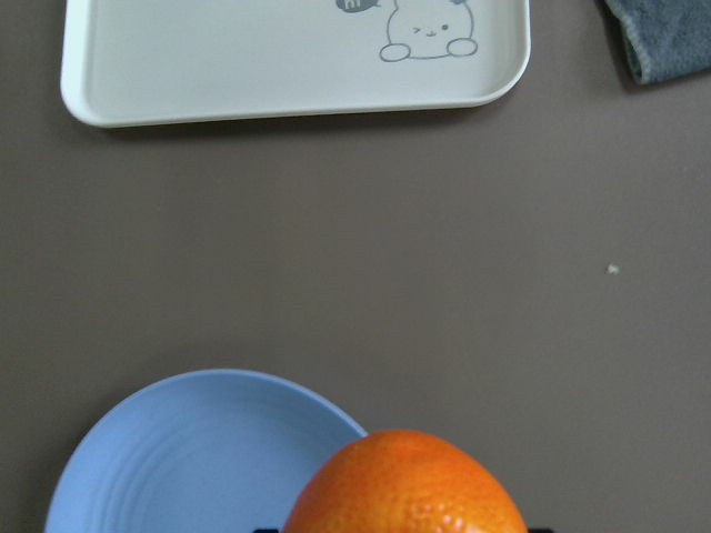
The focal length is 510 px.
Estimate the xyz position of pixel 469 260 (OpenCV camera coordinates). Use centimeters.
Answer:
(6.7, -0.3, 30.4)

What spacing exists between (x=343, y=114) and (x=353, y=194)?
0.052 meters

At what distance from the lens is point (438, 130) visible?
12.42 inches

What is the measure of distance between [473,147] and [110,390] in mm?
277

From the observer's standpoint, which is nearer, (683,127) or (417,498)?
(417,498)

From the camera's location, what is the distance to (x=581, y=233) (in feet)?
0.968

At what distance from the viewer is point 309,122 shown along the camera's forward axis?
13.00 inches

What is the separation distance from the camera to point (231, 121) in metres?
0.339

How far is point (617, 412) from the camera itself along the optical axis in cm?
28.1

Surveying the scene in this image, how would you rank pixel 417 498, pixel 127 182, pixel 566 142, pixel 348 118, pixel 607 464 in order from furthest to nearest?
pixel 127 182 > pixel 348 118 > pixel 566 142 > pixel 607 464 > pixel 417 498

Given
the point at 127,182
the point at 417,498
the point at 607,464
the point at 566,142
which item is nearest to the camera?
the point at 417,498

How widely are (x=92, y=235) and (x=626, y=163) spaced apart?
1.113 feet

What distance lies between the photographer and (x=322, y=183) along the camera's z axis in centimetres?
32.4

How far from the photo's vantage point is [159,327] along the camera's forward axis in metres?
0.331

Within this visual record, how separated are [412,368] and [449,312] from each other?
39mm

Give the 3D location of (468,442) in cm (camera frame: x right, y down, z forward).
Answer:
(6.3, 10.1, 29.2)

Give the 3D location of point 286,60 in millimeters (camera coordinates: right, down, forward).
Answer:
(-46, -133, 335)

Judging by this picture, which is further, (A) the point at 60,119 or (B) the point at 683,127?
(A) the point at 60,119

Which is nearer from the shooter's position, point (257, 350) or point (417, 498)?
point (417, 498)

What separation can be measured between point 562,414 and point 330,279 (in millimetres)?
154

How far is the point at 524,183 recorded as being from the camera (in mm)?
304

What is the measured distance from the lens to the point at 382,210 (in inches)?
12.43

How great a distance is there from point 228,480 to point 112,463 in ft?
0.226
